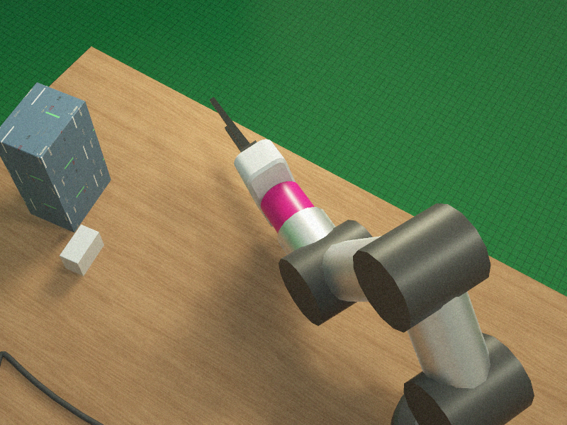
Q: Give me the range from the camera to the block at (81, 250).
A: 90.8 cm
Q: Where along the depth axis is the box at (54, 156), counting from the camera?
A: 84.2 cm
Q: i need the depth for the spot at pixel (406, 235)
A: 64.0 cm
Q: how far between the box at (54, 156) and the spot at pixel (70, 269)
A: 16.0 cm
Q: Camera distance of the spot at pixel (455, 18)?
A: 218.0 cm
